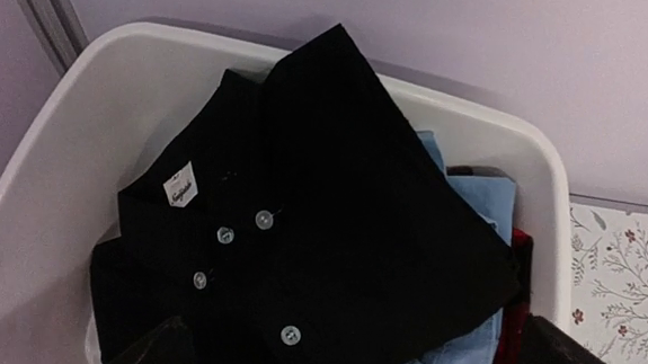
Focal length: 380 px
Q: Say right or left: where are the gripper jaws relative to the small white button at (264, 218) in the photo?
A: Right.
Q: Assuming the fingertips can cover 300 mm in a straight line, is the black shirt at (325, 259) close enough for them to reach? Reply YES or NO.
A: YES.
